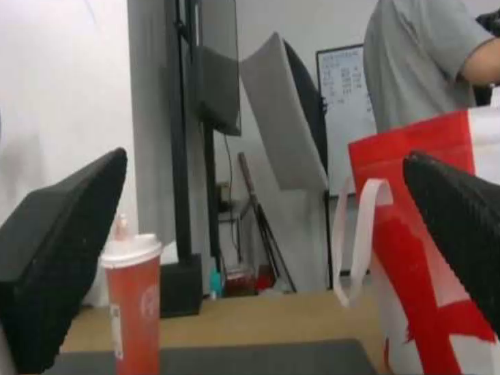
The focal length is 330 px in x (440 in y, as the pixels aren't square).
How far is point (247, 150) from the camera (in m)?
3.307
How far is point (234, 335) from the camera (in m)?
0.699
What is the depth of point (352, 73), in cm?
274.3
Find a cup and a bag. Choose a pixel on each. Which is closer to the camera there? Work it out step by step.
Cup: pixel (133, 304), depth ≈ 46.8 cm
Bag: pixel (405, 249), depth ≈ 36.4 cm
Depths: 36.4 < 46.8
Closer to the camera: bag
